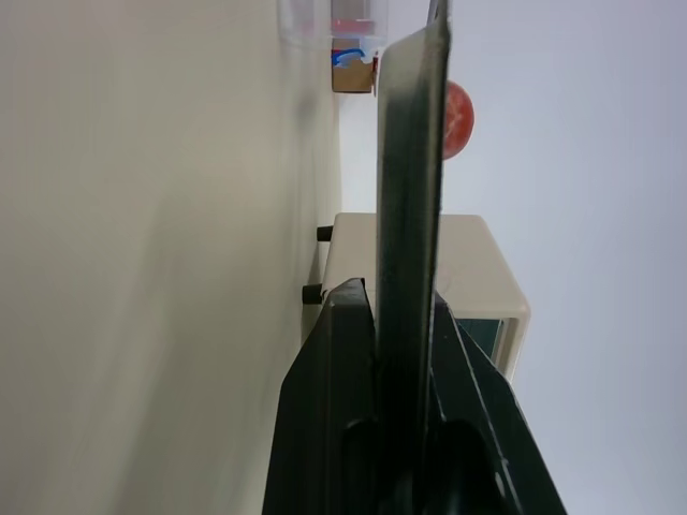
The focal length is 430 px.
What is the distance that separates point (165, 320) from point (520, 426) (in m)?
0.07

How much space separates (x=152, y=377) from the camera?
85 mm

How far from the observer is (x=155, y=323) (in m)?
0.09

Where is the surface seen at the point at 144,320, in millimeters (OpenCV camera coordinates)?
(-39, 12, 82)

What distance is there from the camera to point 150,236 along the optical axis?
0.08m

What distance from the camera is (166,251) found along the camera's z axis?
8.8 centimetres

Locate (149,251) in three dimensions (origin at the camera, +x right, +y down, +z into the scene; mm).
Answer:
(-38, -1, 83)

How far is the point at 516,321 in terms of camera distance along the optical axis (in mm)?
297

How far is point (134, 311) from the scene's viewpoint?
7.9 centimetres

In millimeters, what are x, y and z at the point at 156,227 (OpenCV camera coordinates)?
(-37, -6, 84)

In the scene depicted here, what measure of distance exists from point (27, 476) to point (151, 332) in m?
0.03

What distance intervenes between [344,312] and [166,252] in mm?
40

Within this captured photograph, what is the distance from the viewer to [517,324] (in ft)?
0.98

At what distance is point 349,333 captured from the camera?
0.234 ft

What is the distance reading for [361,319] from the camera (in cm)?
7.4
